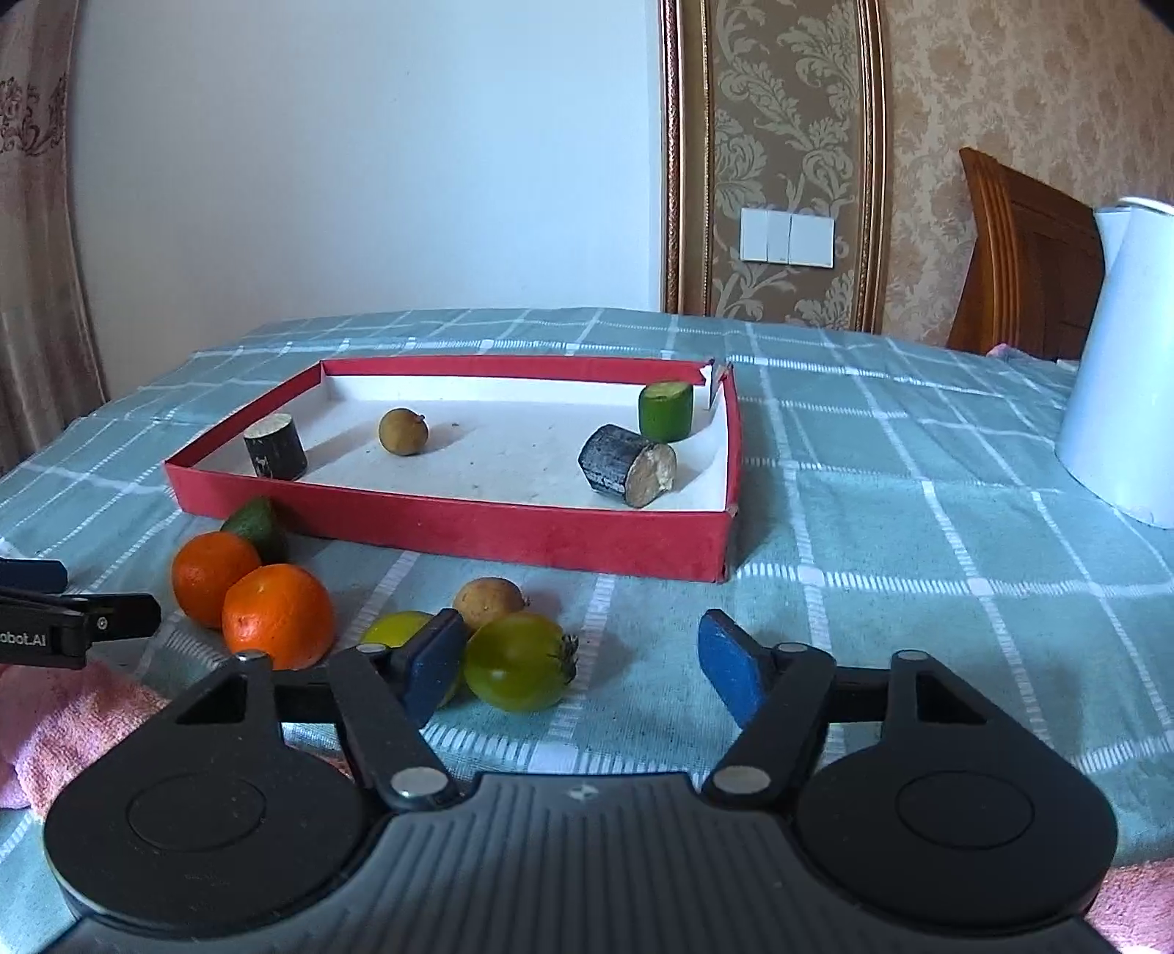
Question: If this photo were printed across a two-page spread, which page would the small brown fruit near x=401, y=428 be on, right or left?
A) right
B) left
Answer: B

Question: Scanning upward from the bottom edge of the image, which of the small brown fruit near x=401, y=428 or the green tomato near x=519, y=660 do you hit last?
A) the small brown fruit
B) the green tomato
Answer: A

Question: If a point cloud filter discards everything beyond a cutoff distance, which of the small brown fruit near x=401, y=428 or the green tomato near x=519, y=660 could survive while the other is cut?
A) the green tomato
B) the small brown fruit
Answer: A

